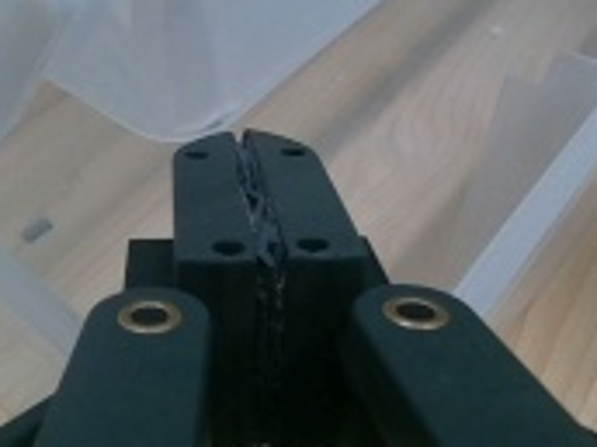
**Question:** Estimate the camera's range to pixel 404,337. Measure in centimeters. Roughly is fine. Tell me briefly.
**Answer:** The range from the camera to pixel 404,337 is 7 cm.

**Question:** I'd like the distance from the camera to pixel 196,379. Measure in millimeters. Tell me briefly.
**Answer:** In camera coordinates, pixel 196,379 has a depth of 67 mm.

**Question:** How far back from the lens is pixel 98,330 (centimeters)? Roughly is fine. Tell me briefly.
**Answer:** Seen from the camera, pixel 98,330 lies at a depth of 7 cm.

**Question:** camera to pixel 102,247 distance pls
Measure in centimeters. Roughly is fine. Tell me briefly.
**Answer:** Looking through the camera, pixel 102,247 is about 24 cm away.

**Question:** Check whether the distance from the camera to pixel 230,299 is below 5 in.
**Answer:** yes

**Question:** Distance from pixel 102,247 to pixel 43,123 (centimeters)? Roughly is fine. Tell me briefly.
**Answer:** The distance separating pixel 43,123 and pixel 102,247 is roughly 7 cm.

